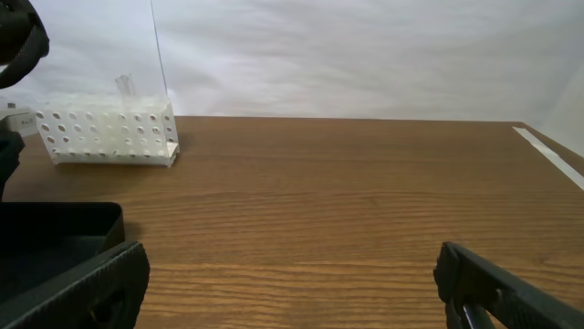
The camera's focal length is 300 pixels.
how far sideways is the racked tube @ x=123, y=87 from the tool tip
(Unit: centimeters)
Answer:
left by 24.5
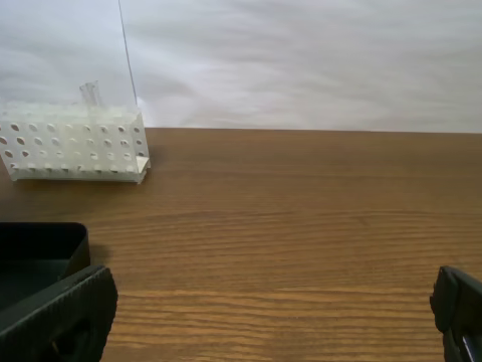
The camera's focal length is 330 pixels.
how far sideways is the rack @ x=67, y=141 from the tool tip
(Unit: centimeters)
Answer:
left by 27.4
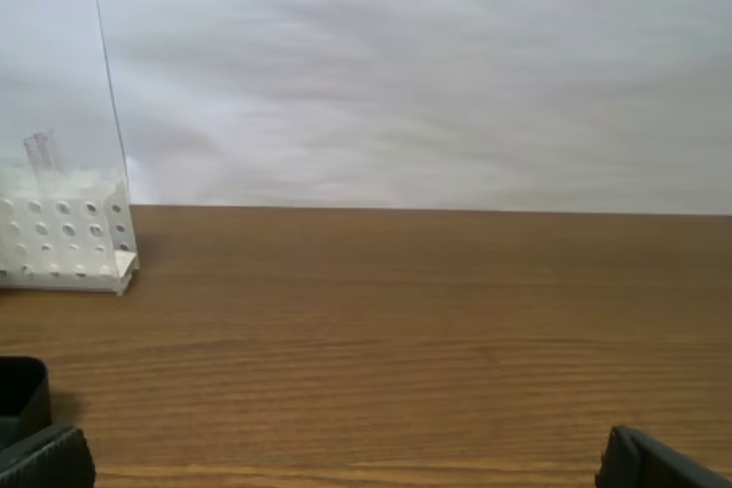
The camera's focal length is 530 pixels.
how far sideways is the rack @ x=10, y=235 from the tool tip
(Unit: centimeters)
Answer:
left by 28.0
